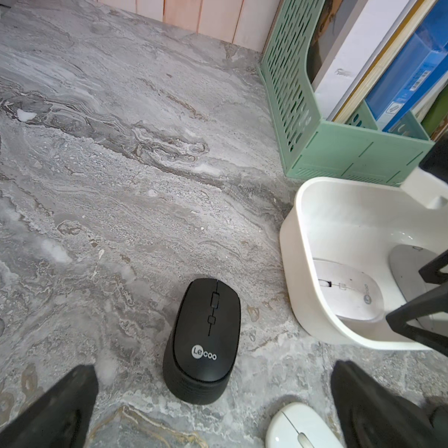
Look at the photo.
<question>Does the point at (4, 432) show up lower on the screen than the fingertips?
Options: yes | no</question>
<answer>yes</answer>
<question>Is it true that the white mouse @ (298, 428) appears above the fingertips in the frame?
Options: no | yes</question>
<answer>no</answer>
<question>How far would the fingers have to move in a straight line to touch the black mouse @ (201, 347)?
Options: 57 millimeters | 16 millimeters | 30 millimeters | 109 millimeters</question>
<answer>109 millimeters</answer>
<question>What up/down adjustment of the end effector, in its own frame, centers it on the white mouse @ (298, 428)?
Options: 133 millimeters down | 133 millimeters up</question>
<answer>133 millimeters down</answer>
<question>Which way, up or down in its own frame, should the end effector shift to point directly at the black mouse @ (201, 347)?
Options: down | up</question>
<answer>down</answer>
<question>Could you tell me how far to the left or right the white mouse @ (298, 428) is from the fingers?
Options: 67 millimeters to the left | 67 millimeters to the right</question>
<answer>67 millimeters to the right</answer>
